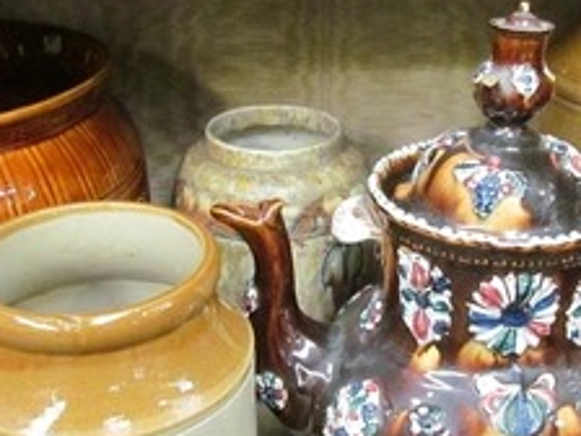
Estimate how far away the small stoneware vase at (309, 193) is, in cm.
64.5
